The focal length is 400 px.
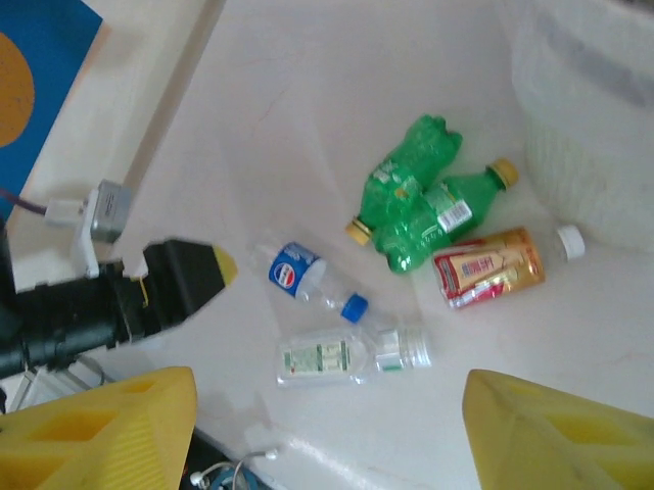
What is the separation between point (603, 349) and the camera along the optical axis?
0.364 meters

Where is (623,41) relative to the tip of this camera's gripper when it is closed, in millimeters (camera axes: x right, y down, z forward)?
(114, -112, 60)

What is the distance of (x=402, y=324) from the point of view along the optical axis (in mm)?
443

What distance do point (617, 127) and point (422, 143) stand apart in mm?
246

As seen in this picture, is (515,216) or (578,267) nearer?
(578,267)

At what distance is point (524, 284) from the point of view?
36.8cm

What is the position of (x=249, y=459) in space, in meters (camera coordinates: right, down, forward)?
(-0.089, 0.254, 0.472)

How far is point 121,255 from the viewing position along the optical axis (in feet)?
2.130

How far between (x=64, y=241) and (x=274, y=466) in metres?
0.497

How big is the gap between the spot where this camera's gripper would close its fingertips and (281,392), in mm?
412

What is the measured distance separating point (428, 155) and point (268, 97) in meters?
0.300

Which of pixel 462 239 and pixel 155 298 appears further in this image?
pixel 462 239

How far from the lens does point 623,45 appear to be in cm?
15.5

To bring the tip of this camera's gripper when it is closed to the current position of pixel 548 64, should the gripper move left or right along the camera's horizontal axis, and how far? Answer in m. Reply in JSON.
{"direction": "right", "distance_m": 0.108}

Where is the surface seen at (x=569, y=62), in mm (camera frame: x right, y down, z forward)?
(112, -84, 183)

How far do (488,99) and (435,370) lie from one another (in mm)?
316

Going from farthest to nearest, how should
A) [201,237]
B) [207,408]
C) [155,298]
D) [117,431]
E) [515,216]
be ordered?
[201,237] > [207,408] > [515,216] > [155,298] > [117,431]

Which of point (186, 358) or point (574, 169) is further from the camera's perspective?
point (186, 358)

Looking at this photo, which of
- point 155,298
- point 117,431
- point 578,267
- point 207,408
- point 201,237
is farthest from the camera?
point 201,237

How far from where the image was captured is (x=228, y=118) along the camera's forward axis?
0.633m

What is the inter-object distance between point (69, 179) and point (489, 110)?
628mm

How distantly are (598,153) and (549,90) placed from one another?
57mm

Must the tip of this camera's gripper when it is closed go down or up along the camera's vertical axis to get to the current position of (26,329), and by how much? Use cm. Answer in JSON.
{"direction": "down", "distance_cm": 2.0}

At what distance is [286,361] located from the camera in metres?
0.418

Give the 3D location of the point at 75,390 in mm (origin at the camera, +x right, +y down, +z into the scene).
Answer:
(-383, 223, 610)

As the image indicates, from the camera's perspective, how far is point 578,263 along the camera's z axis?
0.390 m

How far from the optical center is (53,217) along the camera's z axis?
0.317m
